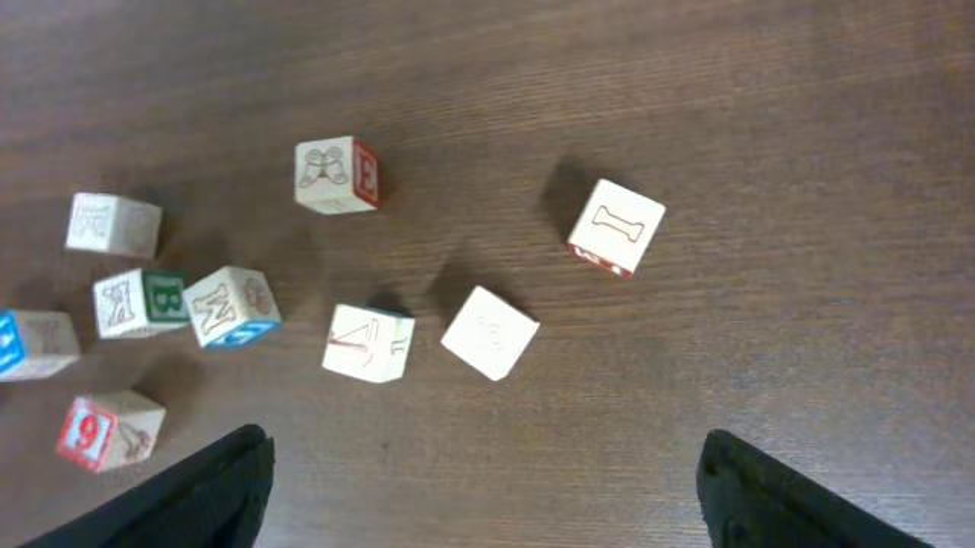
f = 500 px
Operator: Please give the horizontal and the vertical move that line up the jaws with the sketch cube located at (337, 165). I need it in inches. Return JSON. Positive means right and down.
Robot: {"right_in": -2.8, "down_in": -0.8}
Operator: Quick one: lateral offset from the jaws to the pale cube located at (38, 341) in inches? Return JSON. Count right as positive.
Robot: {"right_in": -9.9}
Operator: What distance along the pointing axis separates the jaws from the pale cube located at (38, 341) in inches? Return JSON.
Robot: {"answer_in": 6.3}
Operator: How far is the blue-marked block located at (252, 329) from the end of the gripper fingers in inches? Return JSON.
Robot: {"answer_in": 7.9}
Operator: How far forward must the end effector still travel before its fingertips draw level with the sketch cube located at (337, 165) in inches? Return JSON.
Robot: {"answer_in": 6.5}
